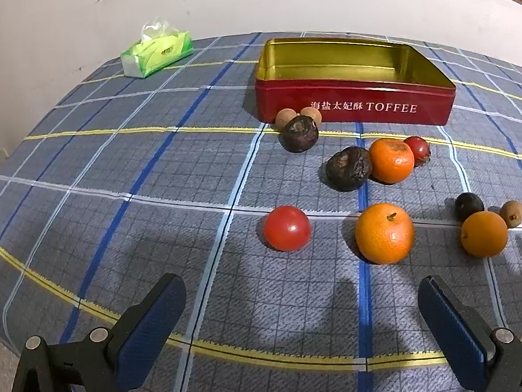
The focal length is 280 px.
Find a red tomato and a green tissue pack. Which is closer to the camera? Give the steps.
Red tomato: at (287, 227), depth ≈ 17.4 cm
Green tissue pack: at (155, 54), depth ≈ 42.1 cm
Depths: 17.4 < 42.1
Closer to the camera: red tomato
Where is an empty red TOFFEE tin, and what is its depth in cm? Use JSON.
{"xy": [353, 106], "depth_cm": 28.4}
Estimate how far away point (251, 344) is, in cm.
14.3
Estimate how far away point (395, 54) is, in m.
0.399
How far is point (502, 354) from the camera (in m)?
0.052
